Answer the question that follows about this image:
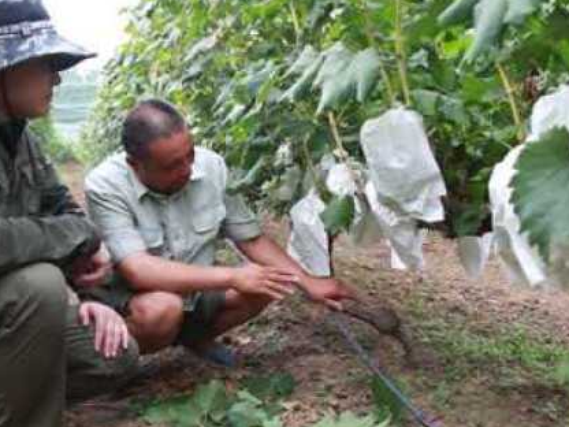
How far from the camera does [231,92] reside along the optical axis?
283cm

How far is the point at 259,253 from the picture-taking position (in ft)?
8.93

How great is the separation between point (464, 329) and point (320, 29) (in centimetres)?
139

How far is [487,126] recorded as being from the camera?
211 cm

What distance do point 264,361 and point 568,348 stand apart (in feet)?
3.80

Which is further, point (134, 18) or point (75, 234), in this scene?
point (134, 18)

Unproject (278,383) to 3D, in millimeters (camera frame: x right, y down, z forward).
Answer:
(-18, 488, 2499)

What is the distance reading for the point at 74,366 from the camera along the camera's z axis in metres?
2.29

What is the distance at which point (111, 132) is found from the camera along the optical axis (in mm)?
7209

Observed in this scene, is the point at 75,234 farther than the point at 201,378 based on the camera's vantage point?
No

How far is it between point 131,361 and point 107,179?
1.85 feet

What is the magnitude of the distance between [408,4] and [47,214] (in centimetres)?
113

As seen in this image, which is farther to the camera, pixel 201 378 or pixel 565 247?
pixel 201 378

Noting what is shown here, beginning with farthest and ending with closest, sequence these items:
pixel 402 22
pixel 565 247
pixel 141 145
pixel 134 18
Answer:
pixel 134 18 > pixel 141 145 > pixel 402 22 > pixel 565 247

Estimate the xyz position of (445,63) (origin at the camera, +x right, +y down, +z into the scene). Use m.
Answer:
(0.41, -0.38, 2.22)

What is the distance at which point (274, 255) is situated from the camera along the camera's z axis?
8.88ft

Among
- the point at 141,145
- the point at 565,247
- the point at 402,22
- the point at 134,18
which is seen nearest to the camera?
the point at 565,247

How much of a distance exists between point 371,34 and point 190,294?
1067 millimetres

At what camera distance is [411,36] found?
1.74m

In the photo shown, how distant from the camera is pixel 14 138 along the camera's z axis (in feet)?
7.08

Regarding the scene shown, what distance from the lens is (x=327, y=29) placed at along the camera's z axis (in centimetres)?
253

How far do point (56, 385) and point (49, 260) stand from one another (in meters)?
0.29

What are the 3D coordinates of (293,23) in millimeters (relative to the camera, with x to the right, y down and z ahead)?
(27, -586, 2708)
